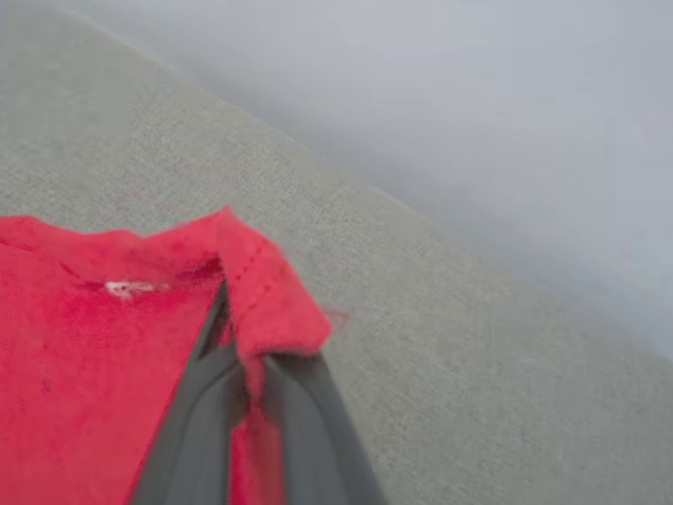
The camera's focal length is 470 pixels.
Could you estimate how far point (492, 126) is from the camera?
=> approximately 43.9 cm
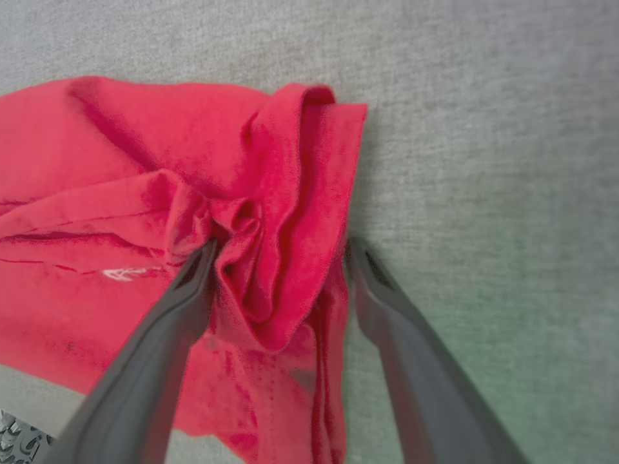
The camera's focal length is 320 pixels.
Could you estimate how far point (592, 419) is from the camera?
=> approximately 8.4 cm
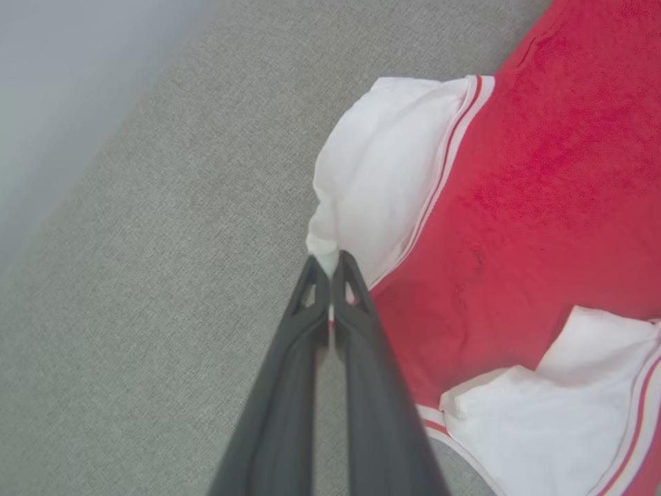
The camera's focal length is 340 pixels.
Could you estimate how far point (550, 307) is from the camera?
=> approximately 20.9 cm
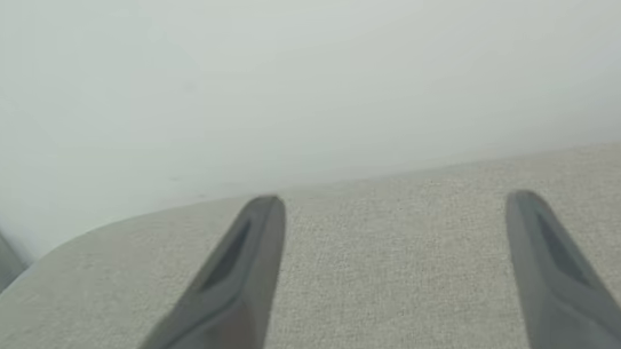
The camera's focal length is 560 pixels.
Could you estimate how far point (177, 259) is from the camera?
=> approximately 43.6 cm
